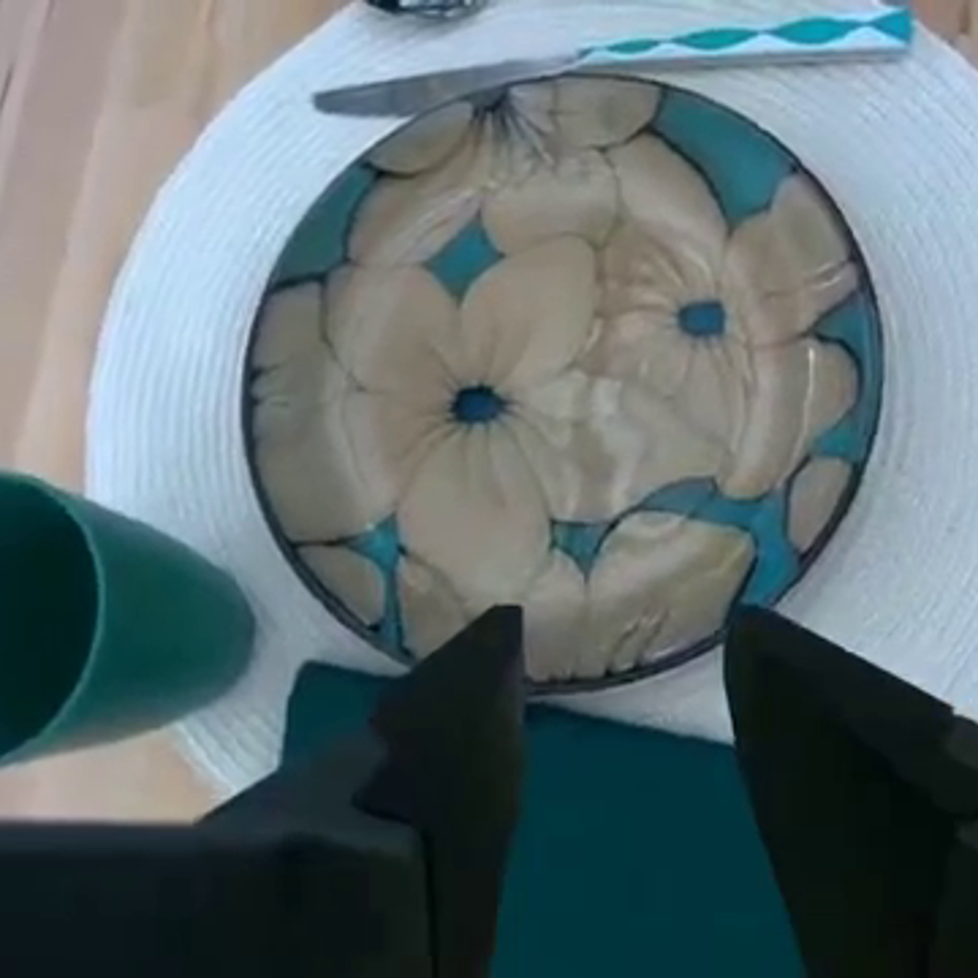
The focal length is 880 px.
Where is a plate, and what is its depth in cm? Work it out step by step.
Position in the image: (560, 365)
Opposite edges: (259, 314), (870, 443)
Size in pixels = sqrt((870 - 259)^2 + (443 - 314)^2) = 624 px
True size: about 21.3 cm
Distance from the camera = focal length * true size / size in pixels = 880 * 21.3 / 624 = 30.0 cm
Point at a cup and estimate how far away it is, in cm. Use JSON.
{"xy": [42, 626], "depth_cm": 28.5}
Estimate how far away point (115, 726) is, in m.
0.24
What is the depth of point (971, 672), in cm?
27.0
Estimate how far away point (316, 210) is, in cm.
31.9
